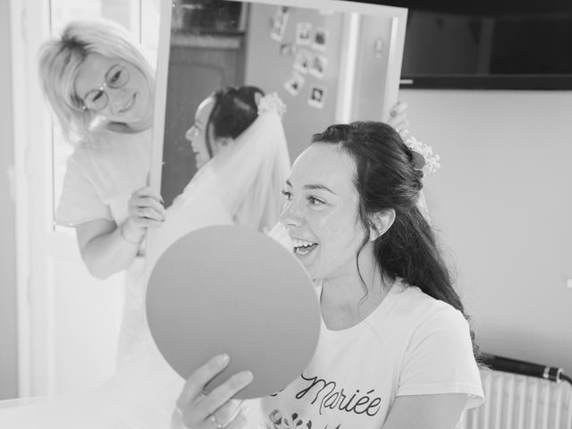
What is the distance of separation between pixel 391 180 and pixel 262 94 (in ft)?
1.83

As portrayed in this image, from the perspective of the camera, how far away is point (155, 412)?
5.12ft

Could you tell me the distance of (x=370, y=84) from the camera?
1.67 m

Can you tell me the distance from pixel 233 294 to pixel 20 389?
101 inches

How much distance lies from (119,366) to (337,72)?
997 millimetres

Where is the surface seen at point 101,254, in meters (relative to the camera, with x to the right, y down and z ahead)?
(-0.52, 0.11, 1.80)

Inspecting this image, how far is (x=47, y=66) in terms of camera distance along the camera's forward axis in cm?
190

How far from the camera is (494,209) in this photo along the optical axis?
2.18m

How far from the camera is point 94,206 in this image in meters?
1.86

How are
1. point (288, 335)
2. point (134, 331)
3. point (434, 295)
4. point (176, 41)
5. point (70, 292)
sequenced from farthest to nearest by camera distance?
point (70, 292) > point (134, 331) > point (176, 41) > point (434, 295) > point (288, 335)

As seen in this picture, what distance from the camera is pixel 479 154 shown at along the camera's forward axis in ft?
7.20

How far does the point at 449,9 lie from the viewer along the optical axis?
6.68 ft

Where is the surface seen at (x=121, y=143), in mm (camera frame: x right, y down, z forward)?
(-496, -215, 1918)

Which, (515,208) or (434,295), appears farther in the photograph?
(515,208)

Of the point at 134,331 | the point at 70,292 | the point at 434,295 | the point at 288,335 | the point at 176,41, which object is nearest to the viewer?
the point at 288,335

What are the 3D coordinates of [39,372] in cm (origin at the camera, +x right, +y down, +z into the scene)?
(-116, 74, 298)

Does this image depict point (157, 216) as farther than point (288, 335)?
Yes

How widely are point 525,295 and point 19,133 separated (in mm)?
2172

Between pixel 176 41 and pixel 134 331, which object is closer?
pixel 176 41

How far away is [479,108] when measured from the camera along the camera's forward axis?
2.18 m

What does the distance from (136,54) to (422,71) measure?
0.93 m

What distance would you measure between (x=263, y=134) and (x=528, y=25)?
0.93m

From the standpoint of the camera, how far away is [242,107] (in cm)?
163
